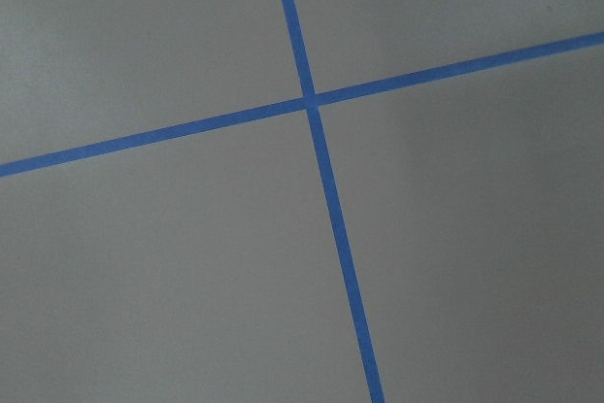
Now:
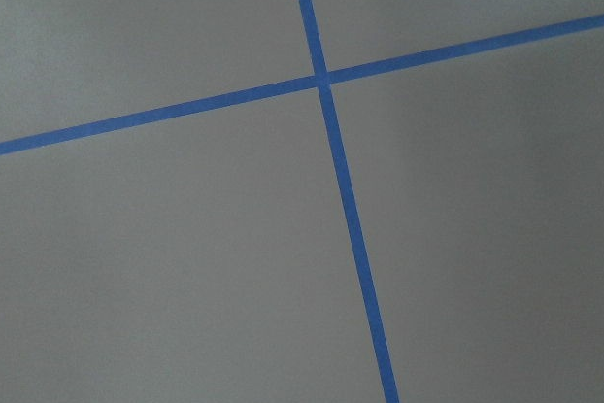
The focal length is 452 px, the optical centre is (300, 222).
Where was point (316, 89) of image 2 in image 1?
[304, 111]
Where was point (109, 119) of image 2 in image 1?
[102, 142]
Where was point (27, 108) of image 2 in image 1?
[22, 131]
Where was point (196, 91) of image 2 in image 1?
[188, 114]
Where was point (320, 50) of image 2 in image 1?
[309, 72]
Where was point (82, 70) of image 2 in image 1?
[76, 94]
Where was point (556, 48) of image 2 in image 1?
[538, 68]
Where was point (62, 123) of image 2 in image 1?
[57, 146]
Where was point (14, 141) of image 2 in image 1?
[9, 163]
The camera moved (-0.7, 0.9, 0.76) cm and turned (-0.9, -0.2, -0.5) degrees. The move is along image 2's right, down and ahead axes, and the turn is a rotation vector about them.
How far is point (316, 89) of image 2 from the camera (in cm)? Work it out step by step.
Same point in image 1: (304, 111)
Lens distortion: small
Without the rotation = (304, 111) rotated by (0.9, 0.2, 0.5) degrees = (307, 103)
Disparity in y = 103 - 89 = 14 px
Pixels from centre = 103 - 222 = -119 px
Depth = (focal length * move down - pixels from centre * move ahead) / disparity = (452 * 0.9 - (-119) * 0.76) / 14 = (406.8 - (-90.44)) / 14 = 497.24 / 14 = 35.5 cm
